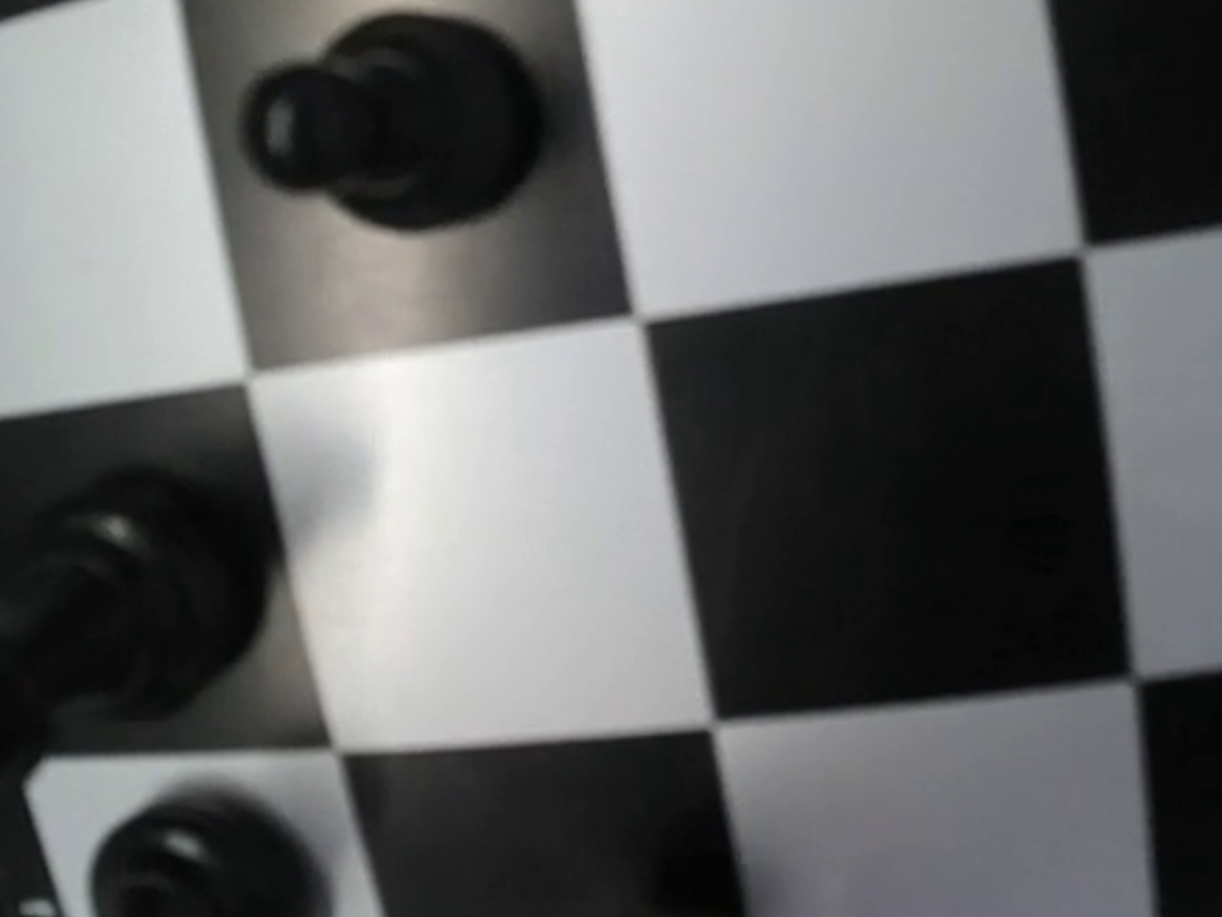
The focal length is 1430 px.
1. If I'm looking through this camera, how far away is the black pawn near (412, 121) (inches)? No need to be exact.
4 in from the camera.
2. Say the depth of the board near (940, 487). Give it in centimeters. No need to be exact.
Somewhere near 10 cm.
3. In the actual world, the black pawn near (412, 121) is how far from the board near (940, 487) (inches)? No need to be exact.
Somewhere around 2 in.
